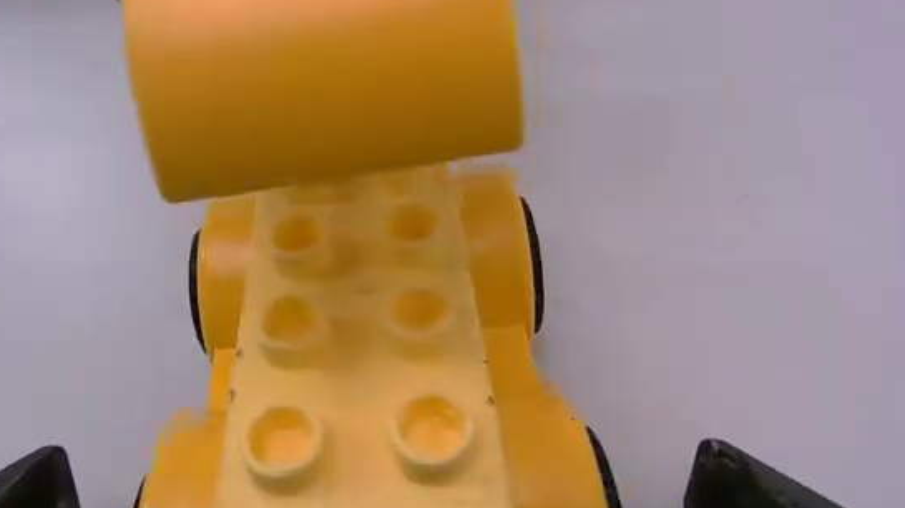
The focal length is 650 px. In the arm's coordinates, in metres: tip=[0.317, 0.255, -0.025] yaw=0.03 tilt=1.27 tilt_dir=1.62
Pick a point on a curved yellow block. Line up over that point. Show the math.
Curved yellow block: pixel (319, 35)
Going straight down, the gripper lands at: (383, 480)
Offset right in the picture ≈ -0.001 m
Offset up in the picture ≈ 0.005 m
Picture right, in the arm's axes = (cos(yaw), sin(yaw)) = (cos(0.03), sin(0.03)) = (1.000, 0.030)
Picture up, in the arm's axes = (-sin(yaw), cos(yaw)) = (-0.030, 1.000)
Move = offset right · picture right + offset up · picture up = -0.001 · (1.000, 0.030) + 0.005 · (-0.030, 1.000) = (-0.001, 0.005) m
Goal = tip + move = (0.317, 0.255) + (-0.001, 0.005) = (0.316, 0.260) m
Length of the move = √((-0.001)² + 0.005²) = 0.005 m
Already lined up (within 0.02 m)? 0.005 < 0.02, so yes
